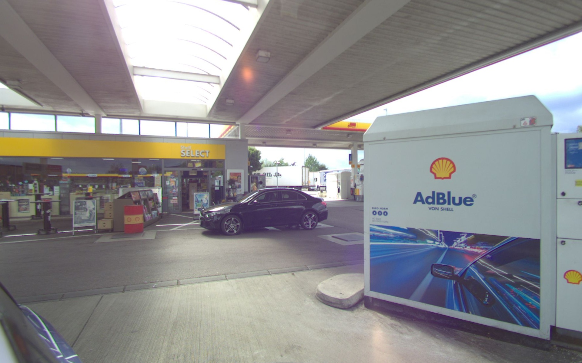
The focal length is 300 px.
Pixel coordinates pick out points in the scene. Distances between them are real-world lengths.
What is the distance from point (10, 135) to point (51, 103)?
275 cm

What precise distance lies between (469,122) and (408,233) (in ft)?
23.3

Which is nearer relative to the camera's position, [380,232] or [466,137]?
[466,137]

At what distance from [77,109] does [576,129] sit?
16.7m

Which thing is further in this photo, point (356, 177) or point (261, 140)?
point (356, 177)

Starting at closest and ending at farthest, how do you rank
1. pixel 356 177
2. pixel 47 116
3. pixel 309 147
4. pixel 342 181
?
pixel 47 116, pixel 356 177, pixel 342 181, pixel 309 147

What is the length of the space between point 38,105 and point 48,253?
9190 millimetres

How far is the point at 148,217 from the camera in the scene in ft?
39.1

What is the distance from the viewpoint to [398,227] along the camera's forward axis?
1104 centimetres

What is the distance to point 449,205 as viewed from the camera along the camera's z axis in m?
3.11

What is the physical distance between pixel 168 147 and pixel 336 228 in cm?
1000

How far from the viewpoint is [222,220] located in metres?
9.69

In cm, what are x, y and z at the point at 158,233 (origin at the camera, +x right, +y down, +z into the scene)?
(-435, 175, 1027)

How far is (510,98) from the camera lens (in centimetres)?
285

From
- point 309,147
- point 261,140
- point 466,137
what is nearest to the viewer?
point 466,137

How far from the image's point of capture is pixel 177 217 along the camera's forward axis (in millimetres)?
14630

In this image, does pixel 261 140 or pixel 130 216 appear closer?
pixel 130 216

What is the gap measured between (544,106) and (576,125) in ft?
0.93

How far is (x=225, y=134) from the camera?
20825mm

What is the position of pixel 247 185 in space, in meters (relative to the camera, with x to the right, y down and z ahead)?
(-2.23, 0.29, 17.41)

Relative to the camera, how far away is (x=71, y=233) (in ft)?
33.6

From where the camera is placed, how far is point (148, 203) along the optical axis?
1221 cm

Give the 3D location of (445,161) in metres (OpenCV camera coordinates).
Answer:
(1.67, -0.20, 3.18)
